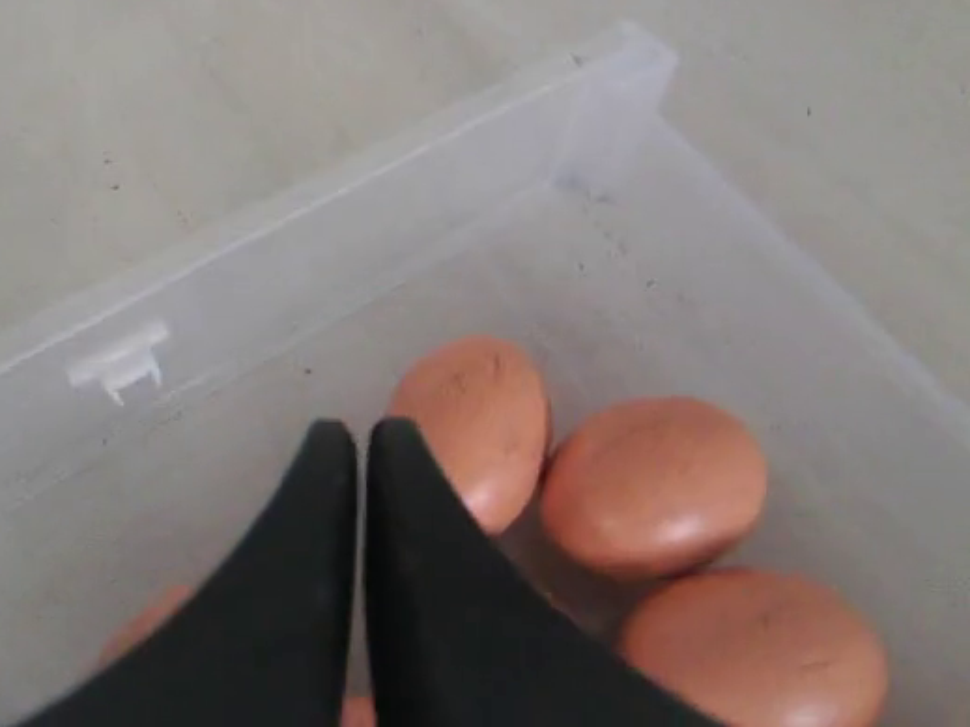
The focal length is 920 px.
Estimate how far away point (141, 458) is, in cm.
27.3
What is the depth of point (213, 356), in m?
0.279
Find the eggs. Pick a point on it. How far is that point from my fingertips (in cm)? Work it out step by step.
Where the fingertips would meet: pixel (365, 484), depth: about 12.0 cm
Eggs: pixel (653, 483), depth: about 22.5 cm
Forward = object depth - fingertip depth = 22.5 - 12.0 = 10.5 cm
Right of the fingertips: about 7.0 cm
Down from the fingertips: about 2.7 cm
Distance = sqrt(forward^2 + right^2 + down^2) = sqrt(10.5^2 + 7.0^2 + 2.7^2) = 12.9 cm
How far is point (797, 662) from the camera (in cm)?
20.1
